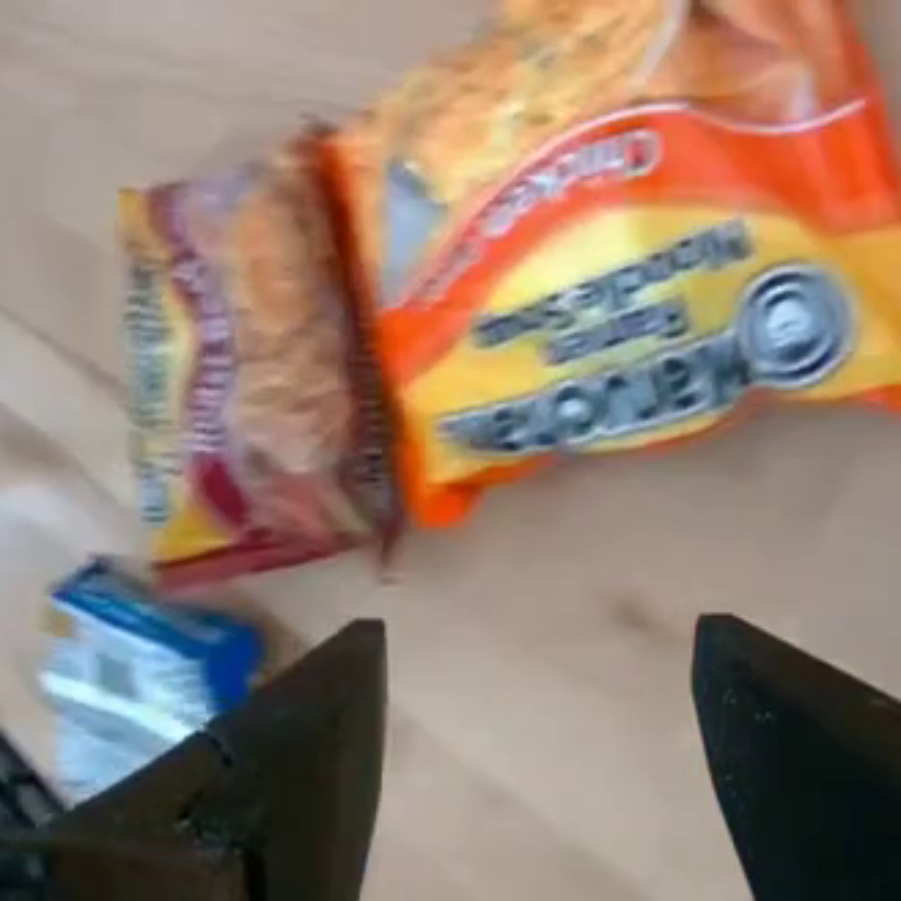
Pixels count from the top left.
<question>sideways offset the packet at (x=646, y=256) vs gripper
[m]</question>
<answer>0.030 m right, roughly.</answer>
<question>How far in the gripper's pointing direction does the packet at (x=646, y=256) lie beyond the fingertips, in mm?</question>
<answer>About 93 mm, forward only.</answer>
